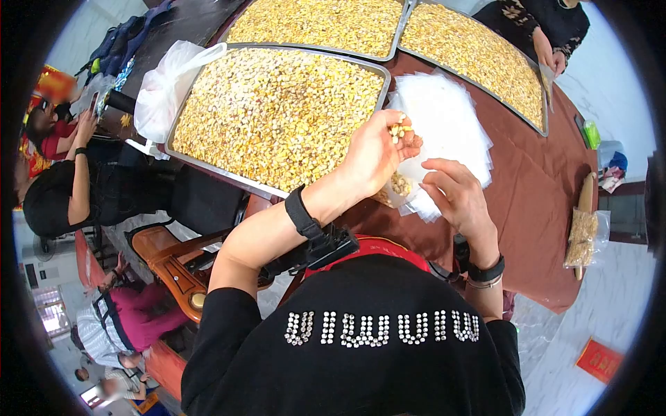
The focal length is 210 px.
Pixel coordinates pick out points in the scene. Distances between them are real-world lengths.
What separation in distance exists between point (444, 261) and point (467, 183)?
0.319m

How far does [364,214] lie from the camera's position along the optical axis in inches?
18.77

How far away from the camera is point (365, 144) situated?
0.214 meters

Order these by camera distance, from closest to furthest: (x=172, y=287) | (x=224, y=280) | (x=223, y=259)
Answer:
1. (x=224, y=280)
2. (x=223, y=259)
3. (x=172, y=287)

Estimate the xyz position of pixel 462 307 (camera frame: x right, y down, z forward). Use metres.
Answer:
(0.129, 0.107, 0.175)

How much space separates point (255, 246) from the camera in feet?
0.810

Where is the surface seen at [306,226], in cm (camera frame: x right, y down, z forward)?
(-3.6, 2.5, 24.0)

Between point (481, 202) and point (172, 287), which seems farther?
point (172, 287)

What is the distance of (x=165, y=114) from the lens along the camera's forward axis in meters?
0.440

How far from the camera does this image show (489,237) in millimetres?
232

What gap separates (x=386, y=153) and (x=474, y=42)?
573mm

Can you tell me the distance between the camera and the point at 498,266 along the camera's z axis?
0.237 metres

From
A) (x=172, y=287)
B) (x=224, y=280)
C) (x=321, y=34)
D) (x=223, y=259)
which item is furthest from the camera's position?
(x=321, y=34)

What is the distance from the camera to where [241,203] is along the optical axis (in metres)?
0.955

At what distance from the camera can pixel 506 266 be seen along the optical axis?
18.28 inches

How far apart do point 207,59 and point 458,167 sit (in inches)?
26.28

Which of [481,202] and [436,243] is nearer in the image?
[481,202]

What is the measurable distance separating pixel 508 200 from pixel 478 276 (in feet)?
1.192

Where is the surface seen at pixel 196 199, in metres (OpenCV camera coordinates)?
(-0.809, -0.027, 1.018)

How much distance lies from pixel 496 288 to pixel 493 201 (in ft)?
1.045

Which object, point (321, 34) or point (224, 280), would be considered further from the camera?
point (321, 34)

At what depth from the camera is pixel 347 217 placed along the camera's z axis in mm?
479

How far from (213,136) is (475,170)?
0.634 metres
